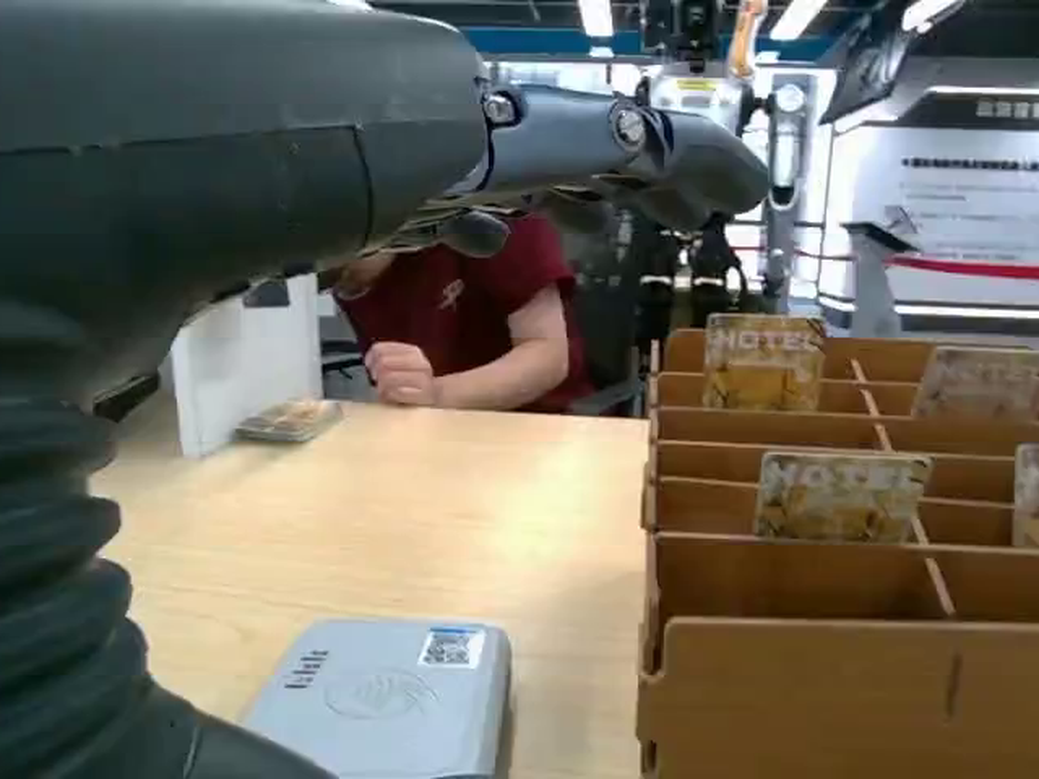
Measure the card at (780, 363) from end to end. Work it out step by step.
True size: about 5.3 cm
Endpoints: (705, 360), (821, 365)
Apparent size = sqrt((821 - 705)^2 + (365 - 360)^2) = 116 px
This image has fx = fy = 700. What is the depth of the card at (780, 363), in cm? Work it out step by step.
Depth = focal length * true size / apparent size = 700 * 5.3 / 116 = 32.0 cm
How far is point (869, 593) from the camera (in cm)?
25.2
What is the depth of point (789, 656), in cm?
22.0
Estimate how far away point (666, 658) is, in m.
0.219
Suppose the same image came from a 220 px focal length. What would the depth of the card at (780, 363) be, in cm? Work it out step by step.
Depth = focal length * true size / apparent size = 220 * 5.3 / 116 = 10.1 cm
